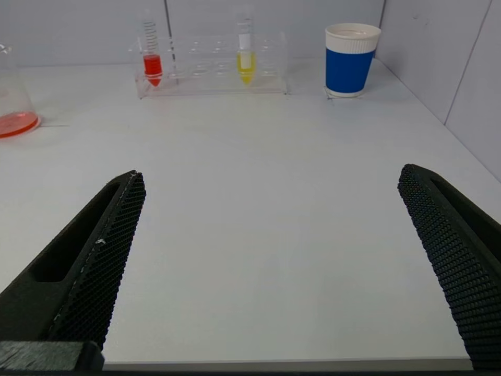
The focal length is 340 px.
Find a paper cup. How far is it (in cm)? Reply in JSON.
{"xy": [346, 58], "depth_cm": 47.6}
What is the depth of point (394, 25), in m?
0.58
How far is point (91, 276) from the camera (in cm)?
8.3
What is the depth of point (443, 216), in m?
0.10
